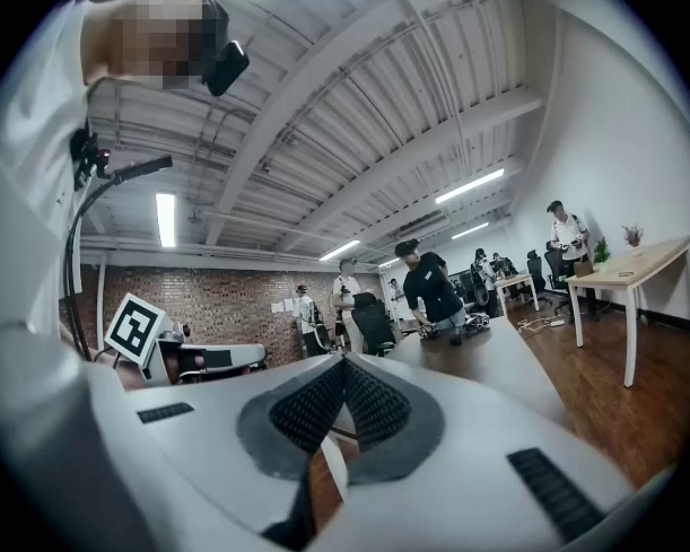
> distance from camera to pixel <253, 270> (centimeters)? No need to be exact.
373
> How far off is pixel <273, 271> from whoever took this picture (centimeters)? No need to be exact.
415
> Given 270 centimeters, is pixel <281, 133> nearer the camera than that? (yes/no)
yes
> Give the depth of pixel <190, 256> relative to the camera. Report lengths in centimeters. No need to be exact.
268
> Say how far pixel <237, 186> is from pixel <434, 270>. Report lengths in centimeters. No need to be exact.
224
